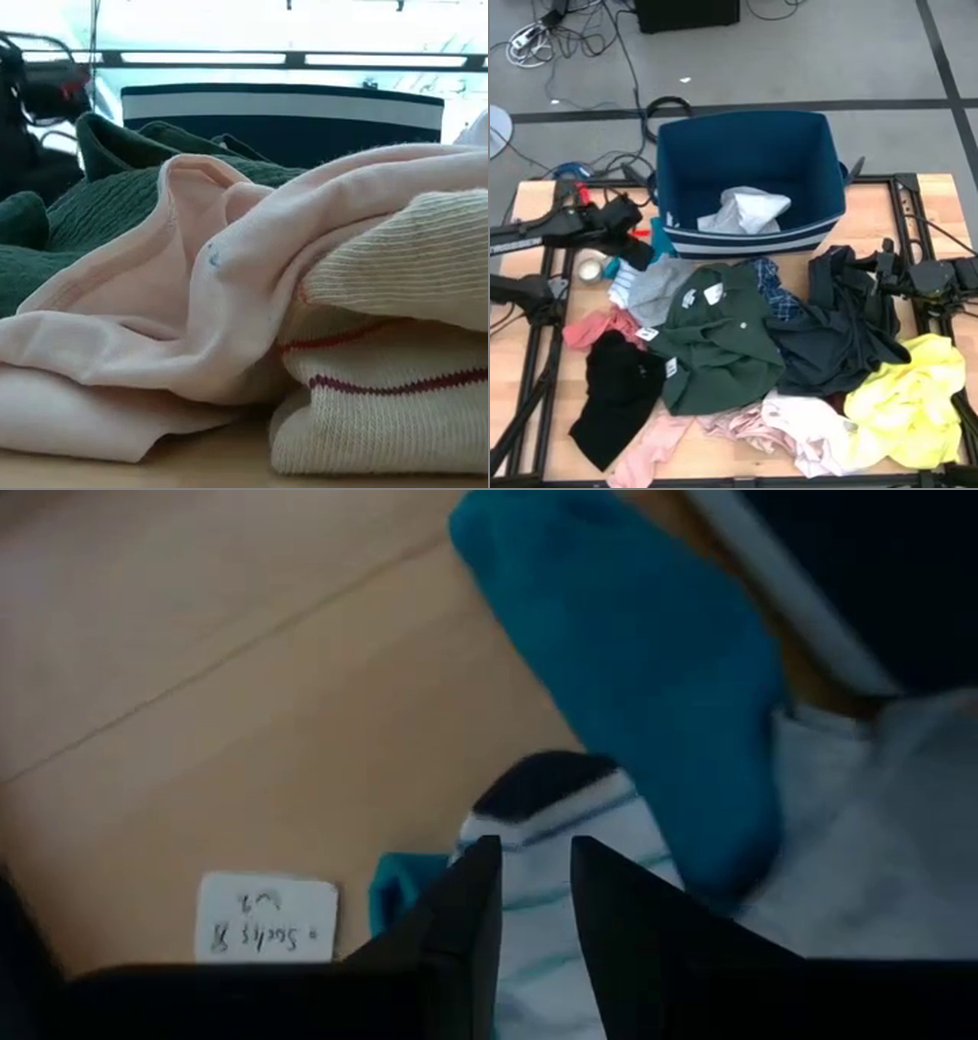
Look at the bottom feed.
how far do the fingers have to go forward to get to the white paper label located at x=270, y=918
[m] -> 0.038 m ahead.
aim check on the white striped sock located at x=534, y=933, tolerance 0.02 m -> No
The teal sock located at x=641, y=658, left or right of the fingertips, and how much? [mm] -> Something like 39 mm right.
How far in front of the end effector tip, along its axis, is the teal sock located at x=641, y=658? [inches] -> Roughly 2.7 in ahead of the tips.
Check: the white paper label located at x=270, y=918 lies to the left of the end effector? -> Yes
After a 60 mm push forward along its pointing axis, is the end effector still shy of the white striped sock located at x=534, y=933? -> No
